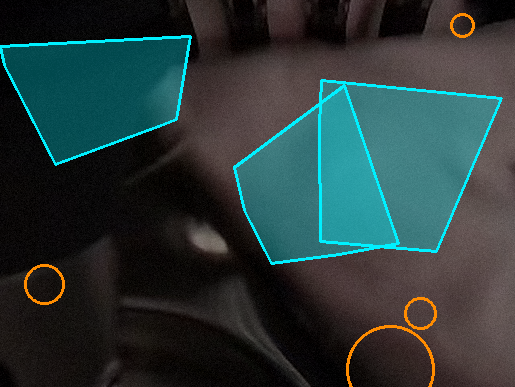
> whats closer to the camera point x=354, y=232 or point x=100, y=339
Going with point x=100, y=339.
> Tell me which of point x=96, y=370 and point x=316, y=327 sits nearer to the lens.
That's point x=96, y=370.
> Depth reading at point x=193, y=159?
It's roughly 117 millimetres from the lens.
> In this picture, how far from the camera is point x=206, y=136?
Maybe 116 millimetres.
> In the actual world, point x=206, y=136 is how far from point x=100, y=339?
56 millimetres or so.
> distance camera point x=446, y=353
Point x=446, y=353 sits about 118 millimetres away.
